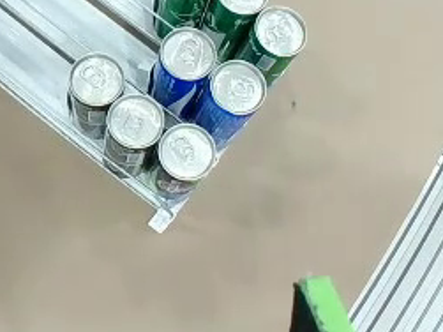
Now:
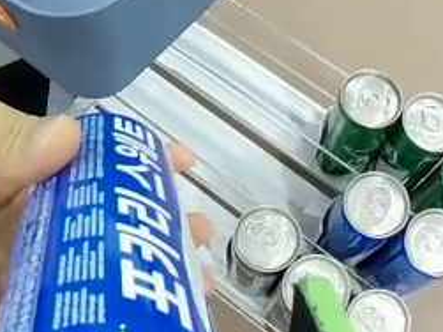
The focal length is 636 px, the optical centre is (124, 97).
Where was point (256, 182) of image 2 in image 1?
[100, 43]
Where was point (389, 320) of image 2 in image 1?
[197, 150]
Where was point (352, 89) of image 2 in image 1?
out of view
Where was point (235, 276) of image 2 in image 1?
[76, 117]
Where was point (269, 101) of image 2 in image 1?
out of view
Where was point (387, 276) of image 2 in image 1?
[203, 120]
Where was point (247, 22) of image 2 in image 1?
out of view
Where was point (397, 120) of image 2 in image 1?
out of view
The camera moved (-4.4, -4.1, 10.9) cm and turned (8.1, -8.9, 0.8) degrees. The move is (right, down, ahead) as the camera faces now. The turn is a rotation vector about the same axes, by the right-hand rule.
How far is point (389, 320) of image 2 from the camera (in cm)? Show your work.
In image 1: (197, 150)
Lens distortion: too large to triangulate
Depth ≈ 42.1 cm
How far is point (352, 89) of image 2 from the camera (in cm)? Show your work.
In image 1: out of view, so can't triangulate
Depth ≈ 49.2 cm
